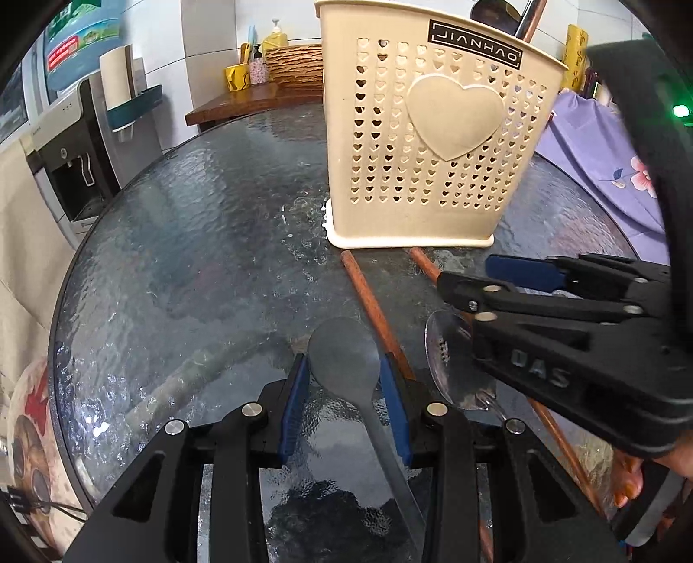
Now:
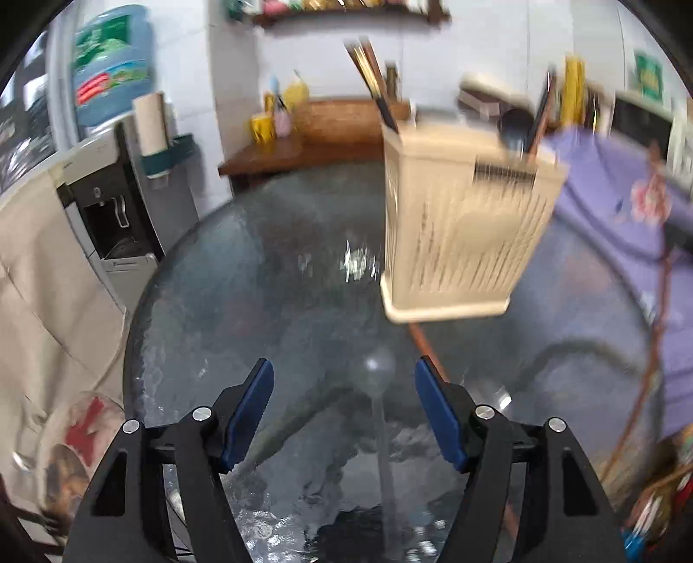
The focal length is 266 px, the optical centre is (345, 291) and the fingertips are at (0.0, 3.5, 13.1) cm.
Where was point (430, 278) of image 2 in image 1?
[381, 184]
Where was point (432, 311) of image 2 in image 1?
[390, 236]
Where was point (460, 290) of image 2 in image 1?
[427, 208]
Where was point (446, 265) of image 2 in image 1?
[402, 164]
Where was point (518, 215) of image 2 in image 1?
[502, 100]
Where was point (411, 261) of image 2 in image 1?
[350, 153]
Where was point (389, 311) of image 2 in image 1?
[332, 237]
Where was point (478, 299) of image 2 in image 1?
[454, 229]
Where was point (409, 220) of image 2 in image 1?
[339, 87]
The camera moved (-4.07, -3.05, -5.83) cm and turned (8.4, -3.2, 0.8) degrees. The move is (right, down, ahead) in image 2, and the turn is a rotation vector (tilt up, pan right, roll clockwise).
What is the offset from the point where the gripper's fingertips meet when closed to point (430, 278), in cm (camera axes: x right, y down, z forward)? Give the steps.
Same point in image 1: (381, 184)
Lens distortion: too large to triangulate
Depth by eye: about 20.6 cm
Right of the camera: about 6.8 cm
Down from the camera: about -1.0 cm
Offset = (right, down, depth) - fingertips = (6.8, -1.0, 20.6) - (0.0, 3.5, 13.1) = (6.8, -4.5, 7.5) cm
Is that point where the fingertips would close? no
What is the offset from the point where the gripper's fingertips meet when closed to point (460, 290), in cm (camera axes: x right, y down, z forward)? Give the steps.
Same point in image 1: (427, 208)
Lens distortion: too large to triangulate
Depth by eye: about 21.9 cm
Right of the camera: about 10.0 cm
Down from the camera: about 0.0 cm
Offset = (right, down, depth) - fingertips = (10.0, 0.0, 21.9) - (0.0, 3.5, 13.1) = (10.0, -3.5, 8.8) cm
Is that point where the fingertips would close? no
